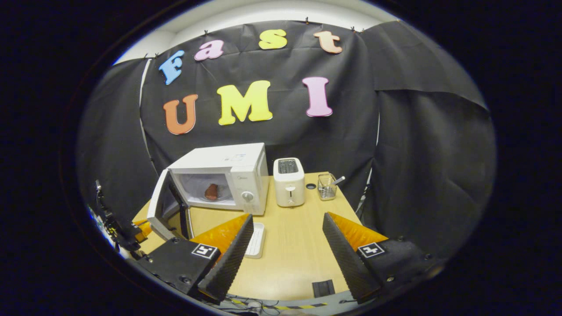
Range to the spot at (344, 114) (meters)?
Estimated at 0.790 meters.
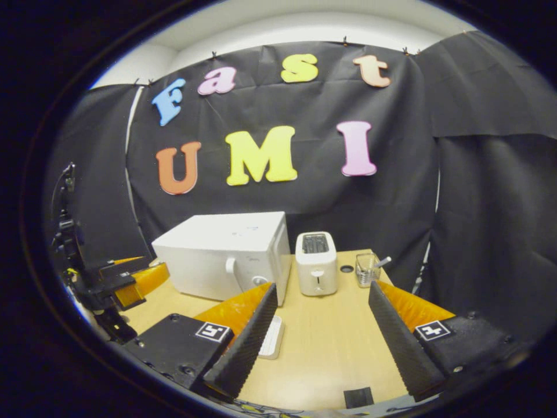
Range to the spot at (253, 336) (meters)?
Estimated at 0.080 meters.
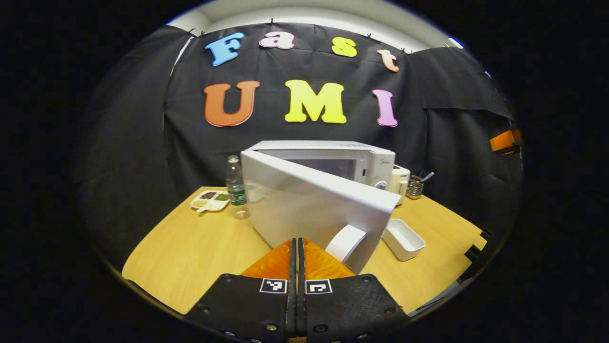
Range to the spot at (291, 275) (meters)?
Estimated at 0.078 meters.
